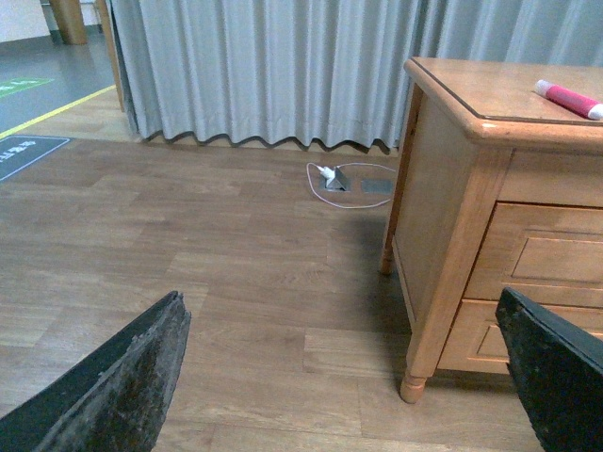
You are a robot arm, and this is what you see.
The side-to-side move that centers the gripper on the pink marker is 285 mm to the right.
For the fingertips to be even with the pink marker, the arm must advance 316 mm.
